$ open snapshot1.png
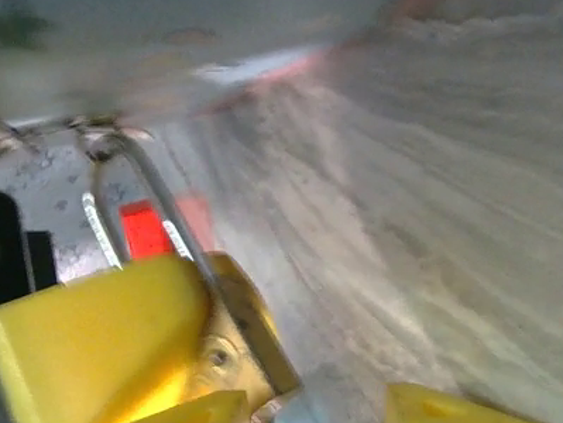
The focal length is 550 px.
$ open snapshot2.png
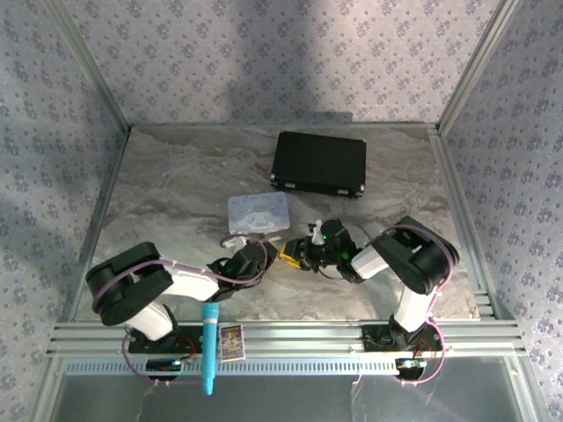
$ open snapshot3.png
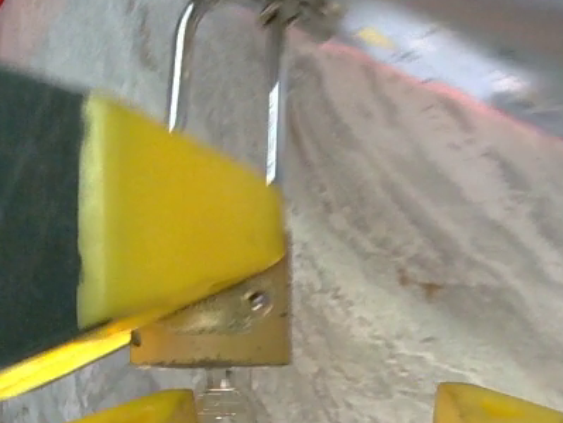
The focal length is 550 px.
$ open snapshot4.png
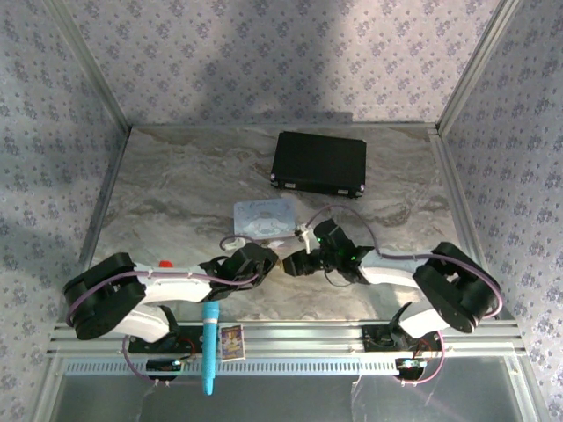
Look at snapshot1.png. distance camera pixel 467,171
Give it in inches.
3.0

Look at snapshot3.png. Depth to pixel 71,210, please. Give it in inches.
3.2

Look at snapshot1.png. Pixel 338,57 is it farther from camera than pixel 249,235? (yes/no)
no

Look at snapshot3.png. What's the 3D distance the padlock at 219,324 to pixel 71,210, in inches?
1.4

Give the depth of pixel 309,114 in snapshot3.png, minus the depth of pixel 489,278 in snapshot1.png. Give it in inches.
3.4

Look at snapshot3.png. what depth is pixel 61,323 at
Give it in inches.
3.0

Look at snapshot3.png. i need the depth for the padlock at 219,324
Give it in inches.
4.0

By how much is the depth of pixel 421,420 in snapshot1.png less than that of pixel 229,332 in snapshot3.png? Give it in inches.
1.0

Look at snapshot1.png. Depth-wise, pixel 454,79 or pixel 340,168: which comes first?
pixel 454,79

